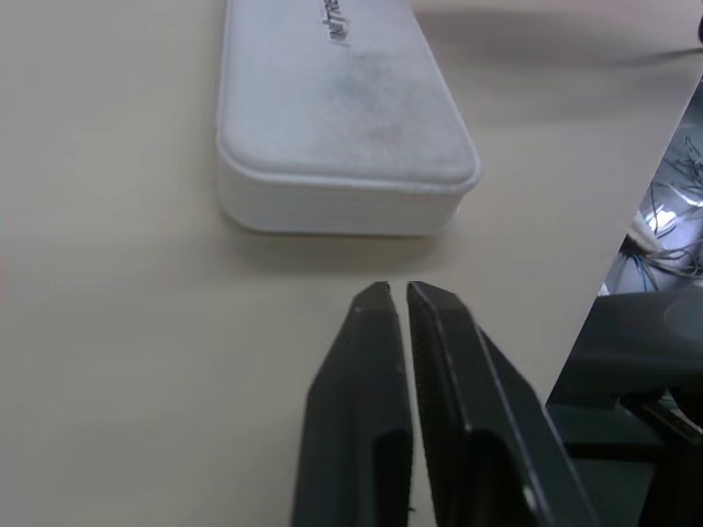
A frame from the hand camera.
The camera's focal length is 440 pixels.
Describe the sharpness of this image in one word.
Blurry

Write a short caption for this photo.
Gripper facing a white box on a table

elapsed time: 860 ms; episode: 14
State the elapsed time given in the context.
860 ms

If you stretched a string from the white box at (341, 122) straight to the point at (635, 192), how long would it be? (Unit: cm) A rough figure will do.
Roughly 16 cm

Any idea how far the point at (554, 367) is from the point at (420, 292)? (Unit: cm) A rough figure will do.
Roughly 7 cm

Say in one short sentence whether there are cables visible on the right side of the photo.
Yes, there are cables at the right side.

